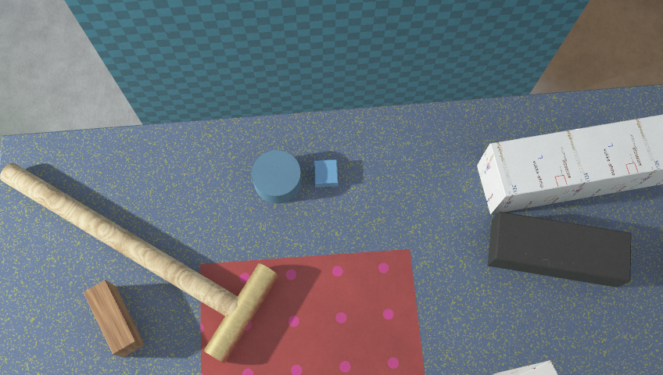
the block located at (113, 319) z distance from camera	68 centimetres
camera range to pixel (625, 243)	71 centimetres
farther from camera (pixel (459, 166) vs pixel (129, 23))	pixel (129, 23)
